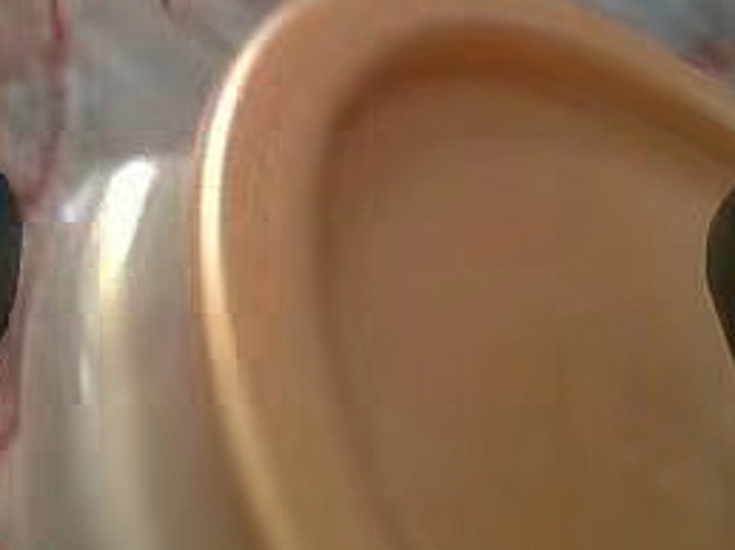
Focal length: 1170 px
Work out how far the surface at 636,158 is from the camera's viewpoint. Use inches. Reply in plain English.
The surface at 636,158 is at a depth of 6.1 in.

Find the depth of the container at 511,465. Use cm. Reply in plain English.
In this image, the depth of the container at 511,465 is roughly 10.7 cm.

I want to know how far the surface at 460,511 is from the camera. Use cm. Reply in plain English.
Along the camera's viewing axis, the surface at 460,511 is 10.1 cm out.

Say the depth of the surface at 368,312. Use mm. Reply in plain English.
The surface at 368,312 lies at roughly 108 mm from the camera.

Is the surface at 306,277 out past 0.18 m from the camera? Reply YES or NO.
NO

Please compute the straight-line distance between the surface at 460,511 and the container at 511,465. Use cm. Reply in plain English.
As the crow flies, the surface at 460,511 to the container at 511,465 is 0.8 cm.

